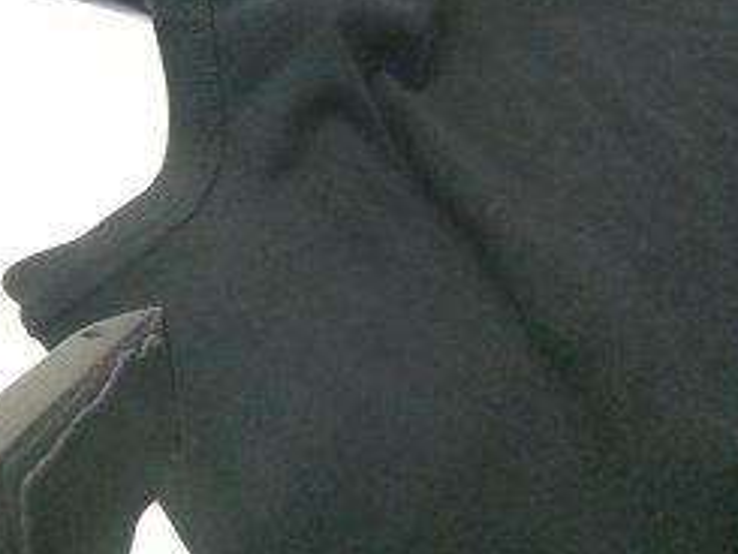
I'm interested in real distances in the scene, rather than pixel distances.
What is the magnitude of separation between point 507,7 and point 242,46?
0.344ft

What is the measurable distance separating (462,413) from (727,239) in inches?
3.81

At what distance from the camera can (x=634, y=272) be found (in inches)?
6.86

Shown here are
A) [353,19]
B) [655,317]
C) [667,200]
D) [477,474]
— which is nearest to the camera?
[477,474]

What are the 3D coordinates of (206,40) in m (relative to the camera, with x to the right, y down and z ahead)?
(-0.051, -0.075, 0.212)

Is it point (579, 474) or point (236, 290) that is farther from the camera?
point (236, 290)

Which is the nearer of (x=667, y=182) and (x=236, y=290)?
(x=236, y=290)

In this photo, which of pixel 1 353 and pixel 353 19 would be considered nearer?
pixel 1 353

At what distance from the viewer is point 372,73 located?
8.69 inches

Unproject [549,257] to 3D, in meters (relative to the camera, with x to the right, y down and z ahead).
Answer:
(0.047, -0.005, 0.169)

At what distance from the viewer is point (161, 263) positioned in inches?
6.82

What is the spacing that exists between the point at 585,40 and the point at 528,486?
0.172 meters

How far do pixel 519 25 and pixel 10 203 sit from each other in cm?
18.2

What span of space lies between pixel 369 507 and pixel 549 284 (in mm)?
71

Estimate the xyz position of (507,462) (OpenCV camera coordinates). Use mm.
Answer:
(31, 41, 142)

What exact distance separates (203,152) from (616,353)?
12.7 cm

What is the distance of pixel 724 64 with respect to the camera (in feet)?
0.755

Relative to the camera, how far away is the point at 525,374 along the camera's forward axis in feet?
0.507

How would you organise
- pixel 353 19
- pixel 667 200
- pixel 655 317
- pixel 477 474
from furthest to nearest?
1. pixel 353 19
2. pixel 667 200
3. pixel 655 317
4. pixel 477 474

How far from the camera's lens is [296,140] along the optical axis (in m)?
0.199

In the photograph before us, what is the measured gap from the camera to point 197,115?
0.661ft

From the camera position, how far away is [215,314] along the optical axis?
164 millimetres

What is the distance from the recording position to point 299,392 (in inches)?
5.91
